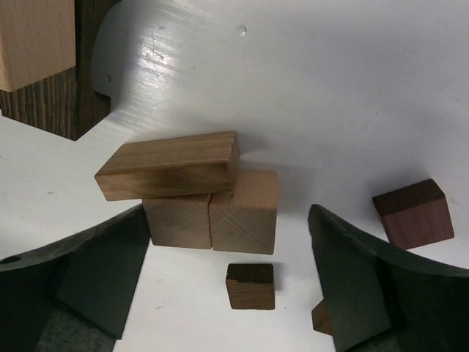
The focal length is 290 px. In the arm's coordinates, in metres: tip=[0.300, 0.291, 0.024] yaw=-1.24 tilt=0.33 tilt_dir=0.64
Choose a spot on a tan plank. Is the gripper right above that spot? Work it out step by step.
Tan plank: at (178, 219)
Where the gripper would land: (230, 210)
Offset right in the image: about -0.021 m
Offset up in the image: about 0.007 m, ignoring height (the point only appears below the landing spot because of the viewpoint)
Image right, in the arm's axes = (cos(yaw), sin(yaw)) = (cos(-1.24), sin(-1.24)) = (0.325, -0.946)
Image up, in the arm's axes = (-sin(yaw), cos(yaw)) = (0.946, 0.325)
Move = offset right * image right + offset up * image up = -0.021 * (0.325, -0.946) + 0.007 * (0.946, 0.325) = (0.000, 0.022) m
Goal = tip + move = (0.300, 0.291) + (0.000, 0.022) = (0.300, 0.313) m
Distance to move = sqrt(0.000^2 + 0.022^2) = 0.022 m
Lined up (within 0.02 m)? 0.022 >= 0.02, so no
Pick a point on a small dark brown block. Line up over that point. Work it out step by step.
Small dark brown block: at (414, 212)
Where the gripper would land: (230, 210)
Offset right in the image: about 0.089 m
Offset up in the image: about 0.006 m
Image right, in the arm's axes = (cos(yaw), sin(yaw)) = (cos(-1.24), sin(-1.24)) = (0.325, -0.946)
Image up, in the arm's axes = (-sin(yaw), cos(yaw)) = (0.946, 0.325)
Move = offset right * image right + offset up * image up = 0.089 * (0.325, -0.946) + 0.006 * (0.946, 0.325) = (0.035, -0.082) m
Goal = tip + move = (0.300, 0.291) + (0.035, -0.082) = (0.335, 0.209) m
Distance to move = sqrt(0.035^2 + (-0.082)^2) = 0.089 m
Lined up to begin with (within 0.02 m)? 0.089 >= 0.02, so no
